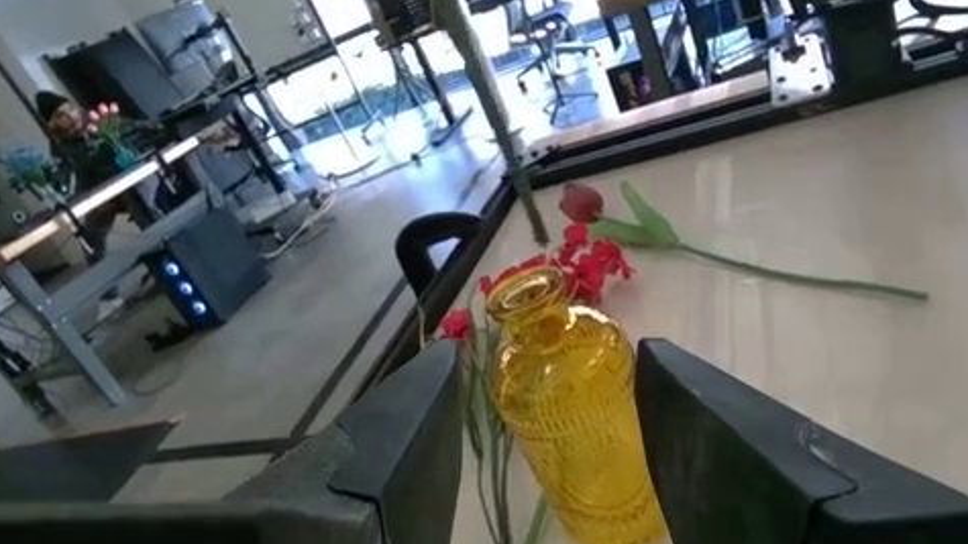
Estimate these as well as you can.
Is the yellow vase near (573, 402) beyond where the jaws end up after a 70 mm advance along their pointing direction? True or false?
true
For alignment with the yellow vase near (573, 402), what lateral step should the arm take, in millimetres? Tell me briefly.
About 24 mm to the right.
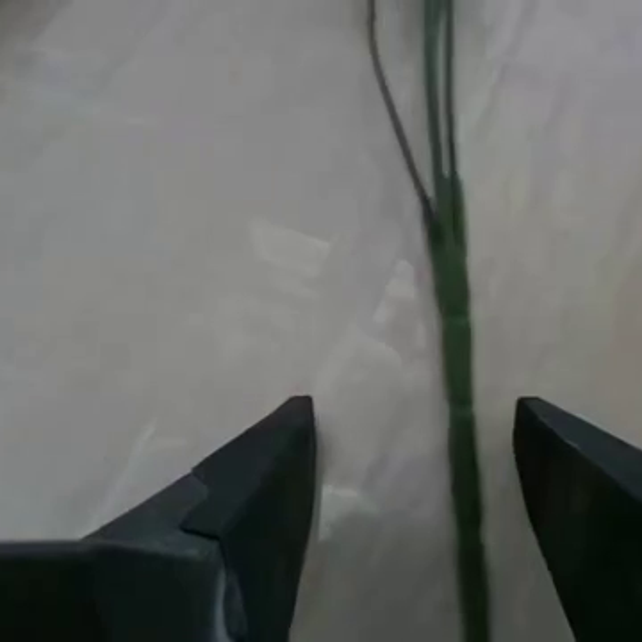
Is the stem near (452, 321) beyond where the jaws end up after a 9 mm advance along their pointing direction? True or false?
true
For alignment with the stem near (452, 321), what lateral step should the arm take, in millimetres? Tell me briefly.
About 9 mm to the right.
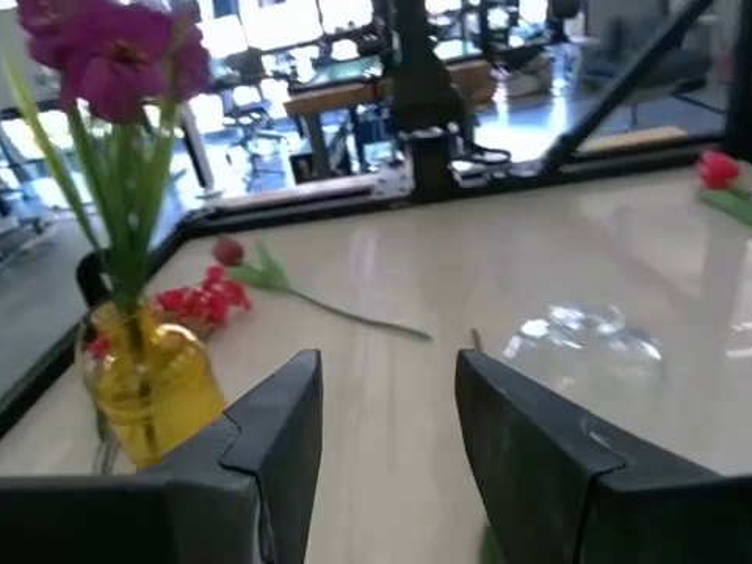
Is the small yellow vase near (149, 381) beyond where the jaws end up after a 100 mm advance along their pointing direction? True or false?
true
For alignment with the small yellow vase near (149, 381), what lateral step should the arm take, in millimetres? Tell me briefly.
About 113 mm to the left.
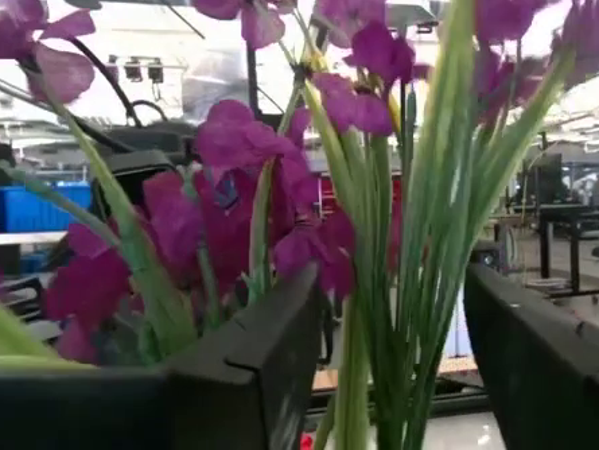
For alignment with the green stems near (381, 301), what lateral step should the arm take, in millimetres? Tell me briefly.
About 3 mm to the left.
